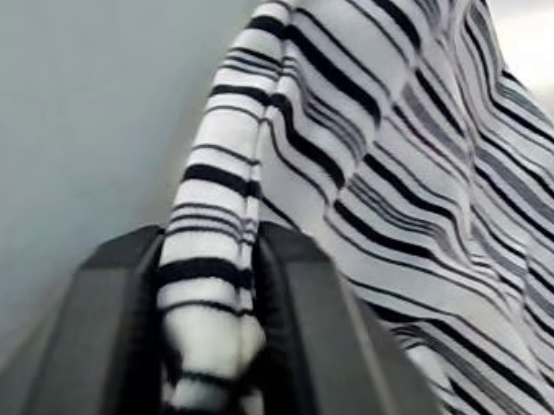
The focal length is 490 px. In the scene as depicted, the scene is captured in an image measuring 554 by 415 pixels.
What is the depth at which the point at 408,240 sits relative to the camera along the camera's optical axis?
6.20 inches

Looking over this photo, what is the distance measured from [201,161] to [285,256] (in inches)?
0.99

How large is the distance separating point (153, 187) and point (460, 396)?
121 mm

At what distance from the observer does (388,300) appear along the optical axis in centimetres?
15.2

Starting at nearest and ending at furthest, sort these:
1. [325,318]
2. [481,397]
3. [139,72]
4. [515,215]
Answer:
[325,318], [139,72], [481,397], [515,215]

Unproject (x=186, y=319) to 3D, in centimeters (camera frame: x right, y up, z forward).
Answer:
(-1.4, -1.8, 7.8)

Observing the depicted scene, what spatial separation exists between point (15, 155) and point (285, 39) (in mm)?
65

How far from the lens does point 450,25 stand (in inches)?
6.52

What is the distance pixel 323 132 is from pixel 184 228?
5.2 cm

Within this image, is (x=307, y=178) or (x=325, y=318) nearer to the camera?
(x=325, y=318)

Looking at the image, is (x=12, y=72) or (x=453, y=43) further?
(x=453, y=43)

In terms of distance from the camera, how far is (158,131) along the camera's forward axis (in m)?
0.107

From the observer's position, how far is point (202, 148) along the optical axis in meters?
0.092

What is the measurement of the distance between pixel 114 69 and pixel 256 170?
37mm

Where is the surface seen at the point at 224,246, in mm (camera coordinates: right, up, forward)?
(-9, -7, 82)

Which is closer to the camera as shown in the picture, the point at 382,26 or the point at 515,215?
the point at 382,26

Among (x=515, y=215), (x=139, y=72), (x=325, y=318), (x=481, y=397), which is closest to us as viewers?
(x=325, y=318)

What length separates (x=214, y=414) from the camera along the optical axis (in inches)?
3.08

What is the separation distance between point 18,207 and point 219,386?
0.155 ft

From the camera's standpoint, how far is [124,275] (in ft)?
0.235

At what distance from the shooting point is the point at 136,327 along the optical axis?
0.222 feet

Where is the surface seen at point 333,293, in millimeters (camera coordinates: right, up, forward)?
(8, -12, 73)

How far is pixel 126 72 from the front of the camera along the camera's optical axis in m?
0.101
